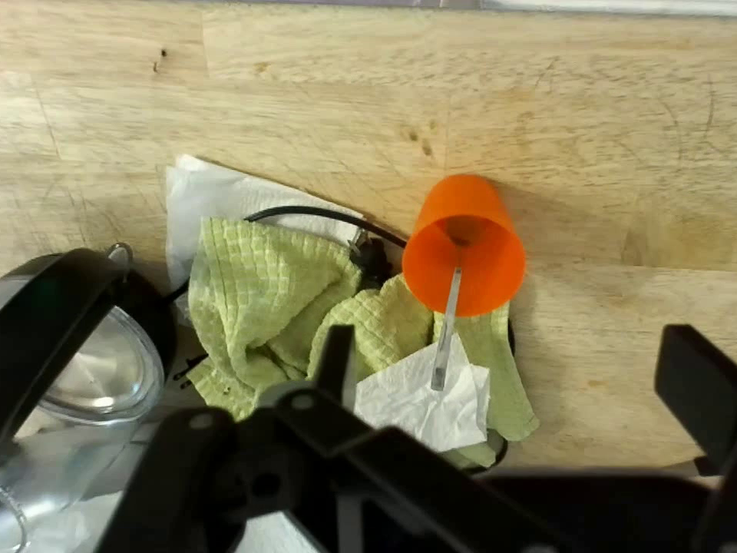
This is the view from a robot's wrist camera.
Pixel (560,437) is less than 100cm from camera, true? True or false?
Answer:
true
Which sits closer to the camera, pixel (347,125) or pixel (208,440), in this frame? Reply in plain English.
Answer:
The nearer to the camera, of pixel (347,125) and pixel (208,440), is pixel (208,440).
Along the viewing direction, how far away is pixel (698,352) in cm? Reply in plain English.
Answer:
From where the picture was taken, pixel (698,352) is about 13.3cm away.
